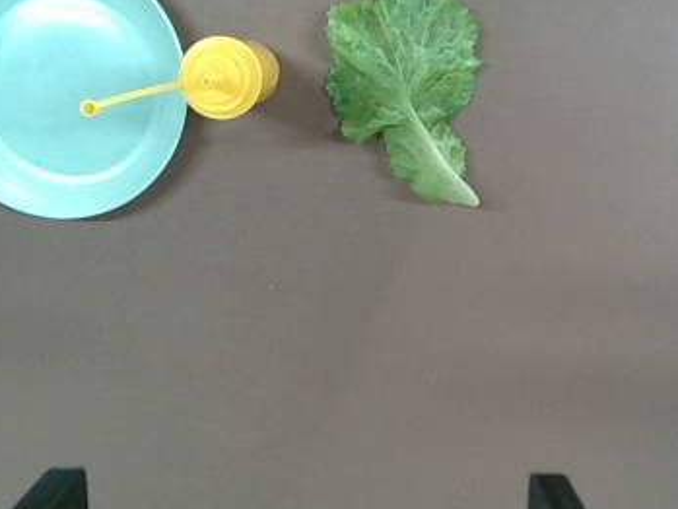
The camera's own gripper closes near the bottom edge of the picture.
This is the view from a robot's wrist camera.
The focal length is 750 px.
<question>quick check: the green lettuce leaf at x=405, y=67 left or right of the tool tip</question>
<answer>Right.</answer>
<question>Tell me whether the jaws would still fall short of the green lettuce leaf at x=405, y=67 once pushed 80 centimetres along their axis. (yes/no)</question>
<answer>No.</answer>
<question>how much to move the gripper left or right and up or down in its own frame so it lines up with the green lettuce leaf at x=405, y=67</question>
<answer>4.4 centimetres to the right, 12.3 centimetres up.</answer>
